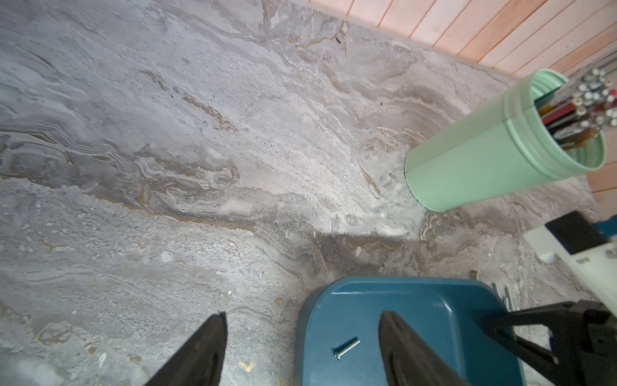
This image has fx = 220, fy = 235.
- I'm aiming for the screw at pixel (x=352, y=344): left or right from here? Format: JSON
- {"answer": "right"}
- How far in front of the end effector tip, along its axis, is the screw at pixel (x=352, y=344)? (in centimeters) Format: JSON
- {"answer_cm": 8.1}
